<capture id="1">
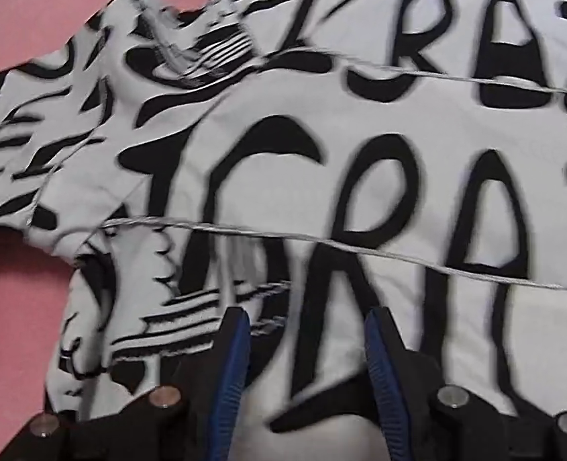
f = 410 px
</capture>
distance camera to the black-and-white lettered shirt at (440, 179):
6.7 inches
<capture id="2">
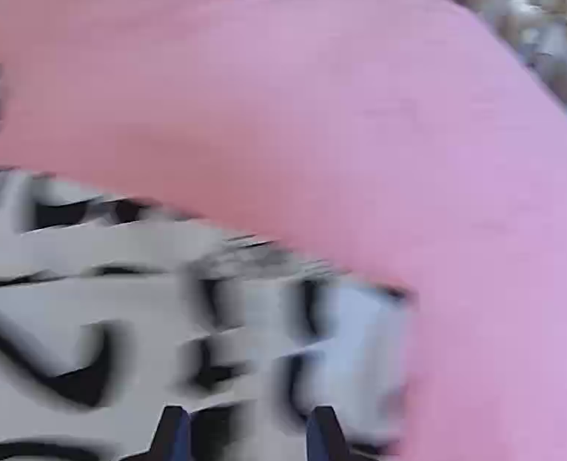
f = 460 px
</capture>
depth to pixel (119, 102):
12.4 inches
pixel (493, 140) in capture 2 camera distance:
12.2 inches
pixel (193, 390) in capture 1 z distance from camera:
3.3 inches
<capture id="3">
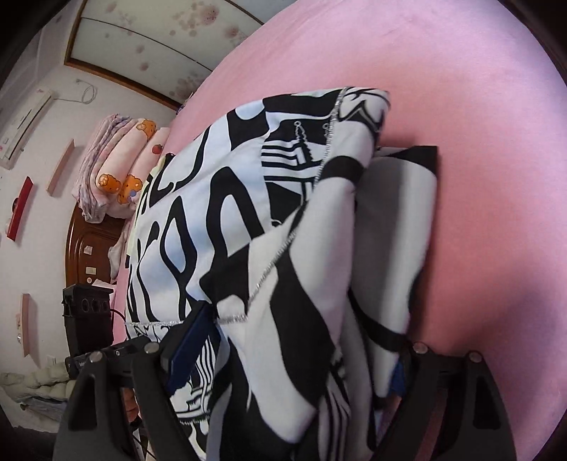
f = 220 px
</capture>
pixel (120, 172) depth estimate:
37.0 inches
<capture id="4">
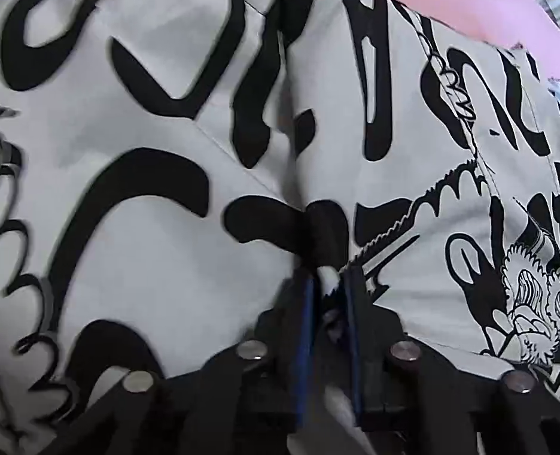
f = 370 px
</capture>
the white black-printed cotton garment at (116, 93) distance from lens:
4.1 inches
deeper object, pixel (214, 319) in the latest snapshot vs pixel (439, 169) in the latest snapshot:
pixel (439, 169) in the latest snapshot
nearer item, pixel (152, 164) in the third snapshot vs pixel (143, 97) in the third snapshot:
pixel (152, 164) in the third snapshot
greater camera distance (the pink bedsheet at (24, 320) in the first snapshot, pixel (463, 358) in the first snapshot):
the pink bedsheet at (24, 320) in the first snapshot
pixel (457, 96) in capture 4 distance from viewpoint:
6.4 inches
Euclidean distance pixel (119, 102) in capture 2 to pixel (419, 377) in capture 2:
10.8 inches
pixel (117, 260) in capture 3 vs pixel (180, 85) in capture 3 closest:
pixel (117, 260) in capture 3
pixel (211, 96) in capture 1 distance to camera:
8.4 inches
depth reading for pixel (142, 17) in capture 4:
4.4 inches
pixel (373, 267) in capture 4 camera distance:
4.9 inches
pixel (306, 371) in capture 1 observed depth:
5.8 inches
